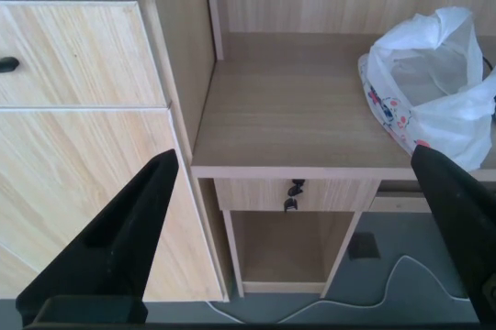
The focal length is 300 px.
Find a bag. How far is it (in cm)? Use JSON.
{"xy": [425, 78], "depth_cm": 61.3}
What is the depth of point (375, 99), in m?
0.569
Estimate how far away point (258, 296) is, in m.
0.984
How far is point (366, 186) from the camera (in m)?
0.549
